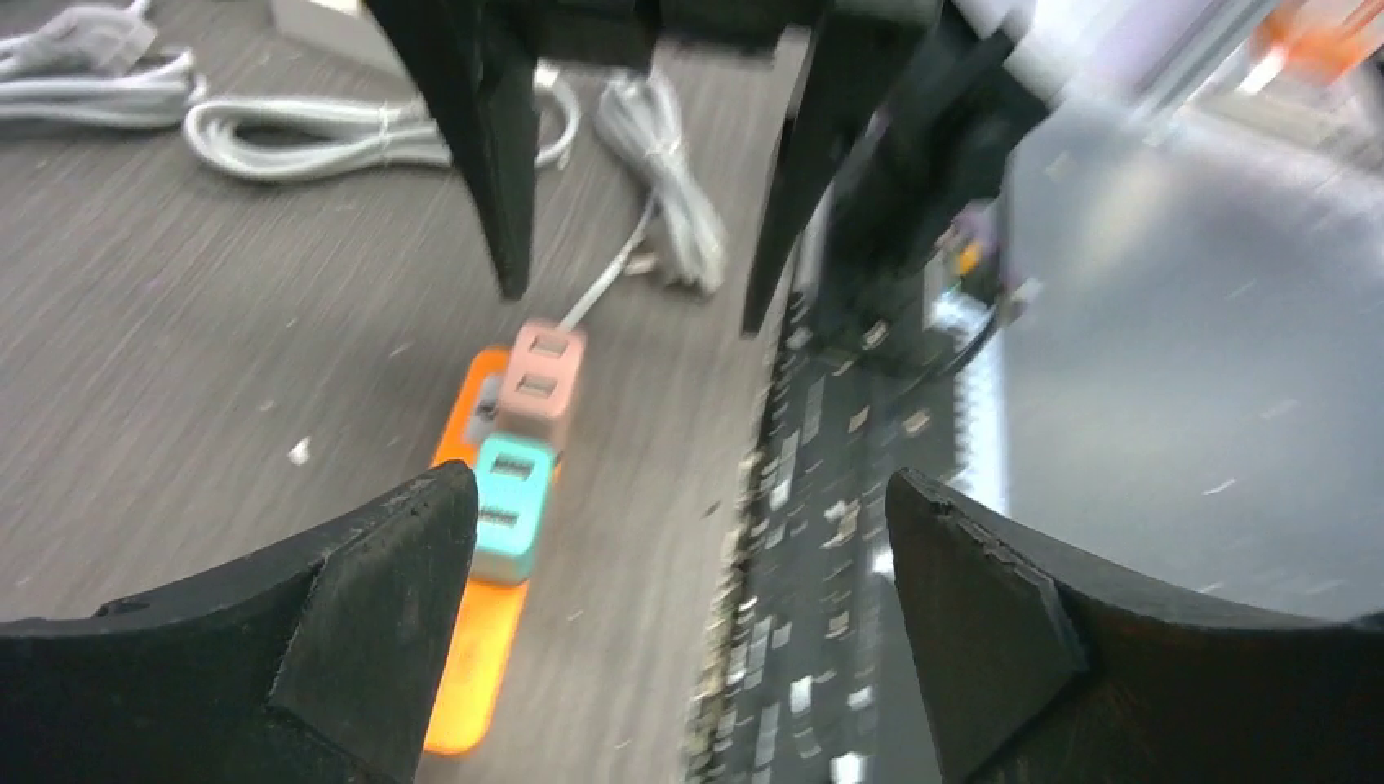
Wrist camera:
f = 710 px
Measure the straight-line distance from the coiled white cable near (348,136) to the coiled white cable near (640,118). 16.5 centimetres
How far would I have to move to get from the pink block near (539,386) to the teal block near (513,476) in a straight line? 3.7 centimetres
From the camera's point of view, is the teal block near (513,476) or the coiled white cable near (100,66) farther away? the coiled white cable
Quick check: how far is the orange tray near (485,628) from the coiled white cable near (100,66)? 33.7 centimetres
